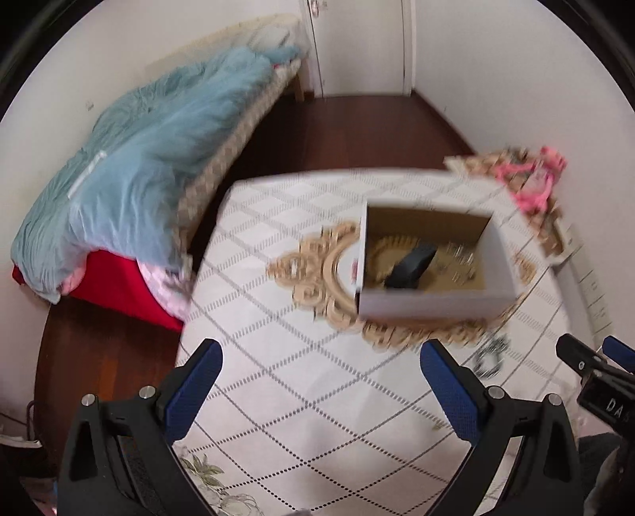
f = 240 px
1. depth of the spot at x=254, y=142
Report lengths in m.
~1.500 m
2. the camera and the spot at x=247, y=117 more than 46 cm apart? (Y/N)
Y
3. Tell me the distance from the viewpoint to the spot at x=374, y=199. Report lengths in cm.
~39.2 cm
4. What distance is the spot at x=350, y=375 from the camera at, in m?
~0.250 m
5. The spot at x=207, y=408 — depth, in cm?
~23.9 cm
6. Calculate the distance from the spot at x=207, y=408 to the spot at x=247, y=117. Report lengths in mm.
~883 mm
